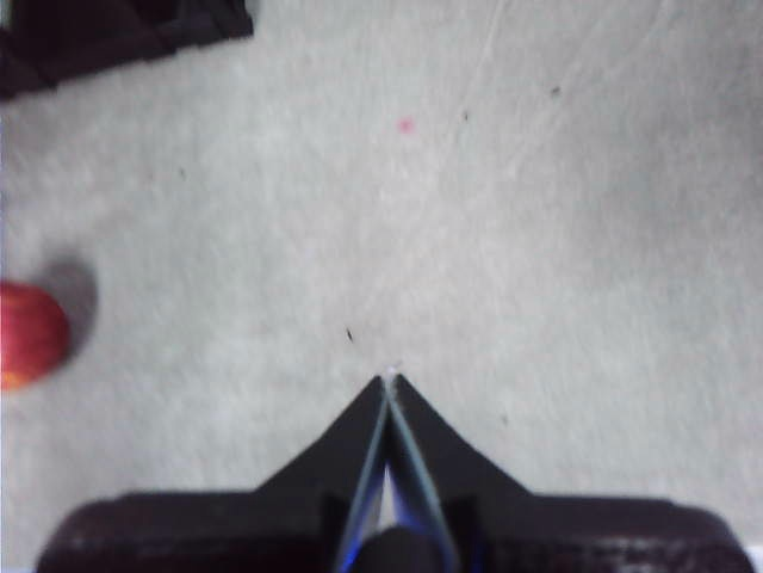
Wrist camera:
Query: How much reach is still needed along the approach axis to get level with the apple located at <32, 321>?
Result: 19.6 centimetres along the approach axis.
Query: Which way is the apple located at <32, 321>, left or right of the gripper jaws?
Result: Left, judging by the image.
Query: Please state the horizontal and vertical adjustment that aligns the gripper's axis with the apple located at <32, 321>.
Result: Move 22.7 centimetres left and 7.3 centimetres down.
